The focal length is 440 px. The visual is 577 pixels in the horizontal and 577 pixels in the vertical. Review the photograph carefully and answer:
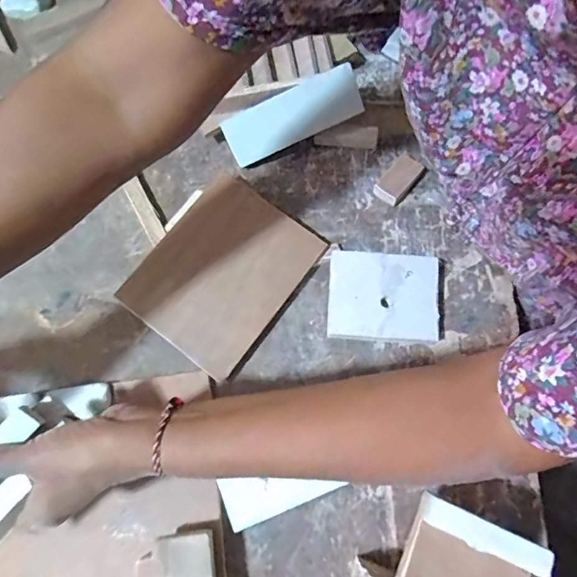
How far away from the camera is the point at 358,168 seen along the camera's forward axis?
0.484m

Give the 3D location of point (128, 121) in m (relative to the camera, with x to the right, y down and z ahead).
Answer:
(-0.085, -0.089, 0.237)

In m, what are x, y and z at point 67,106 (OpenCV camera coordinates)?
(-0.113, -0.094, 0.228)

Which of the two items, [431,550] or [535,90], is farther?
[431,550]

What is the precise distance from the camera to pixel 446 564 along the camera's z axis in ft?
1.009

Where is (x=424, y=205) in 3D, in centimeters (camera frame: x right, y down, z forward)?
(14.3, -8.7, 46.8)

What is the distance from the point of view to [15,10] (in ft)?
1.806

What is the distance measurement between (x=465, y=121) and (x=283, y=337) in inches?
9.41

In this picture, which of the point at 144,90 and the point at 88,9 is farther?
the point at 88,9

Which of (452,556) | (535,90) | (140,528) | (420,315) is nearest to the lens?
(535,90)

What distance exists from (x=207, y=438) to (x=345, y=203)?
0.991 feet

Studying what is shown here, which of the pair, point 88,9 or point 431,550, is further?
point 88,9

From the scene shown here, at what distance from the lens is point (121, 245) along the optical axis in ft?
1.502

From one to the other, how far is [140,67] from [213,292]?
0.229 meters

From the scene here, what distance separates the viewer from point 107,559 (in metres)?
0.356

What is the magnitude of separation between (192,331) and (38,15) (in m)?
0.462

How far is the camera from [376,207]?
468 millimetres

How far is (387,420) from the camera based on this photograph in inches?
9.66

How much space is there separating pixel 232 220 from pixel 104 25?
0.229 meters

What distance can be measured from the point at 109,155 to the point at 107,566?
326 millimetres

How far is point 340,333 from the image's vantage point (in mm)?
412

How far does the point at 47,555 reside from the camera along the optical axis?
1.182 ft

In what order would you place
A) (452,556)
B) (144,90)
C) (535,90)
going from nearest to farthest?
(144,90), (535,90), (452,556)
